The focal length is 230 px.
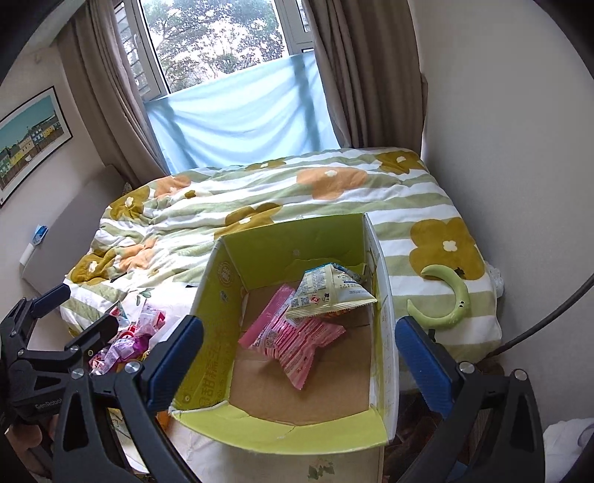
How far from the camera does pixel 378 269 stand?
0.28 metres

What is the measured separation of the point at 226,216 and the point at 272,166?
1.331 feet

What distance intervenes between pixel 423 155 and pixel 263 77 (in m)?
1.07

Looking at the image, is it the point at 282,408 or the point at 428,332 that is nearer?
the point at 282,408

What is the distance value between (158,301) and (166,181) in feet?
3.40

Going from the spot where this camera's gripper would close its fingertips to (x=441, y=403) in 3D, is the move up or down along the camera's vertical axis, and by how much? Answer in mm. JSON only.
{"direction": "down", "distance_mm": 19}

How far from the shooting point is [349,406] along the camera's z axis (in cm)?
25.2

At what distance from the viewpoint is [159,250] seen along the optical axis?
92.5 centimetres

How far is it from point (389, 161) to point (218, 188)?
87.2cm

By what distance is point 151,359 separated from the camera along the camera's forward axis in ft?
0.23

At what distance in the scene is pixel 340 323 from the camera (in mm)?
343

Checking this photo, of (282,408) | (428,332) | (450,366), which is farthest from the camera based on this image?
(428,332)

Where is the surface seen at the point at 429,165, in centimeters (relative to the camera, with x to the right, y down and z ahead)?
(74.1, -49.6, 105.8)

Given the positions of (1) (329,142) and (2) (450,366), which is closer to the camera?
(2) (450,366)

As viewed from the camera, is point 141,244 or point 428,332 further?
point 141,244

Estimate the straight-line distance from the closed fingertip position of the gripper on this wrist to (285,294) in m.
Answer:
0.22

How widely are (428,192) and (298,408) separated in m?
0.84

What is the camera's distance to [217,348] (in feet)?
1.01

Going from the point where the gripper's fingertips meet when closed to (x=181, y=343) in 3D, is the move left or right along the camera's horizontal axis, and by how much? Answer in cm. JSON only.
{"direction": "left", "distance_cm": 5.3}

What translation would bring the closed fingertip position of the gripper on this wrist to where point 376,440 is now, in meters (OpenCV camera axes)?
(0.067, 0.125, 0.009)

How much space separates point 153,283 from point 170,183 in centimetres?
71.9

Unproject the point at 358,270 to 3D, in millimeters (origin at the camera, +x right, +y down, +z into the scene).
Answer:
(105, 30, 388)

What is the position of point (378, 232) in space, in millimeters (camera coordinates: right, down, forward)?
(262, -67, 712)

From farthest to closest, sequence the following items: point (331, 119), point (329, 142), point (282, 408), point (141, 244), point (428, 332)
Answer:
point (329, 142), point (331, 119), point (141, 244), point (428, 332), point (282, 408)

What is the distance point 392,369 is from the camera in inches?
7.10

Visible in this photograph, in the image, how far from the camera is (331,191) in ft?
2.90

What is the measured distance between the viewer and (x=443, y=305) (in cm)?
49.1
